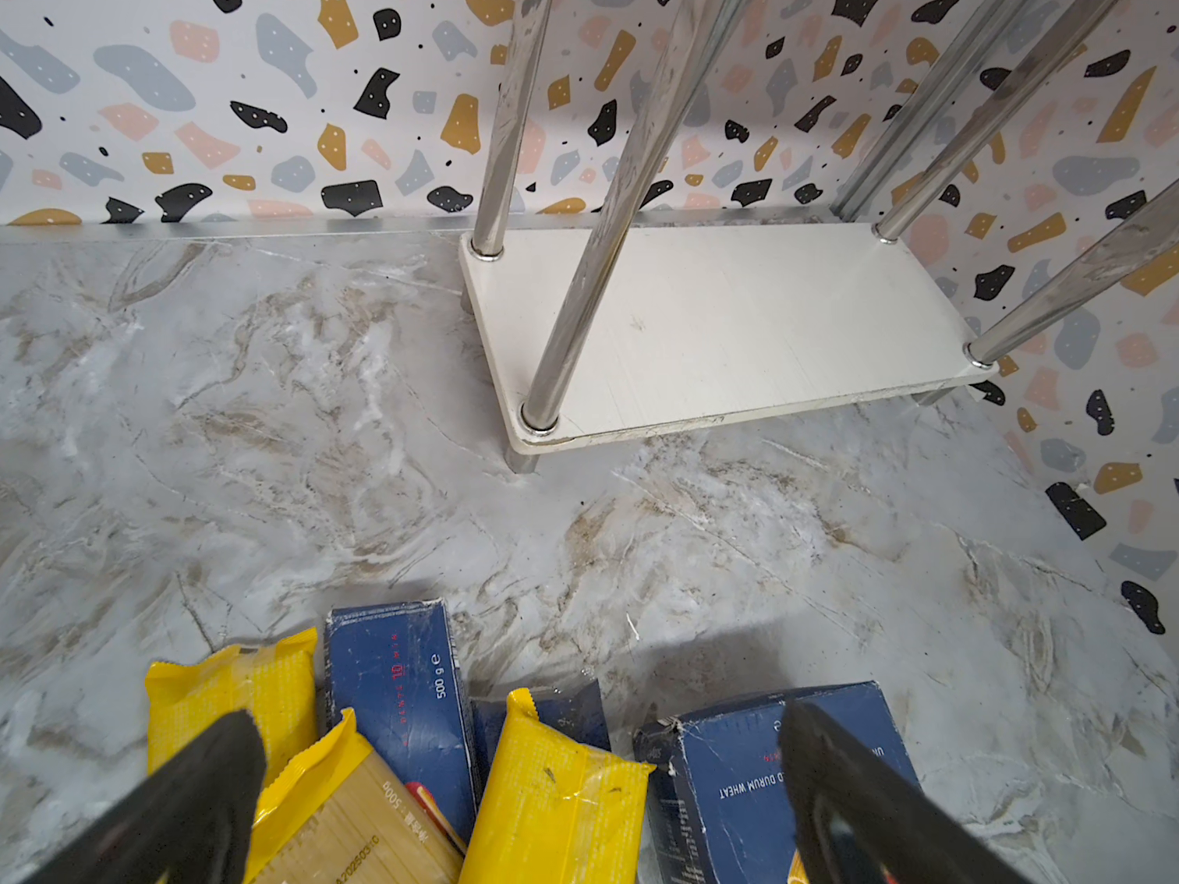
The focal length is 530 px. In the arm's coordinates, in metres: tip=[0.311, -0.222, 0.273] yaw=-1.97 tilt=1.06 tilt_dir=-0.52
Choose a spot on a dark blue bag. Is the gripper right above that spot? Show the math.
Dark blue bag: at (573, 705)
Going straight down, the gripper lands at: (430, 779)
Offset right in the picture ≈ 0.083 m
Offset up in the picture ≈ 0.036 m
Picture right, in the arm's axes = (cos(yaw), sin(yaw)) = (cos(-1.97), sin(-1.97)) = (-0.389, -0.921)
Picture up, in the arm's axes = (-sin(yaw), cos(yaw)) = (0.921, -0.389)
Move = offset right × picture right + offset up × picture up = 0.083 × (-0.389, -0.921) + 0.036 × (0.921, -0.389) = (0.001, -0.090) m
Goal = tip + move = (0.311, -0.222) + (0.001, -0.090) = (0.312, -0.312) m
Length of the move = √(0.001² + (-0.090)²) = 0.090 m
Lined up (within 0.02 m)? 0.090 ≥ 0.02, so no
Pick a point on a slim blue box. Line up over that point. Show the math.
Slim blue box: at (398, 680)
Going straight down, the gripper lands at: (430, 779)
Offset right in the picture ≈ -0.023 m
Offset up in the picture ≈ 0.045 m
Picture right, in the arm's axes = (cos(yaw), sin(yaw)) = (cos(-1.97), sin(-1.97)) = (-0.389, -0.921)
Picture up, in the arm's axes = (-sin(yaw), cos(yaw)) = (0.921, -0.389)
Move = offset right × picture right + offset up × picture up = -0.023 × (-0.389, -0.921) + 0.045 × (0.921, -0.389) = (0.050, 0.004) m
Goal = tip + move = (0.311, -0.222) + (0.050, 0.004) = (0.361, -0.218) m
Length of the move = √(0.050² + 0.004²) = 0.050 m
Already lined up (within 0.02 m)? 0.050 ≥ 0.02, so no
